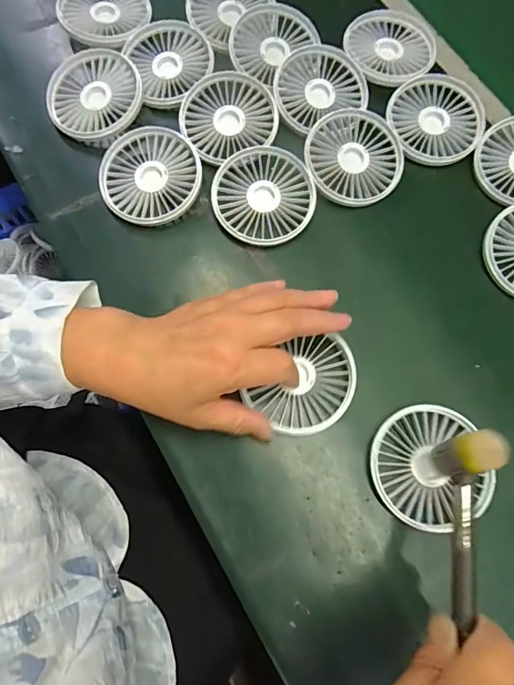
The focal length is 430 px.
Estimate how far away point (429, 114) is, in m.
0.393
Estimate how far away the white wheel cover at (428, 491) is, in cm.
31.5
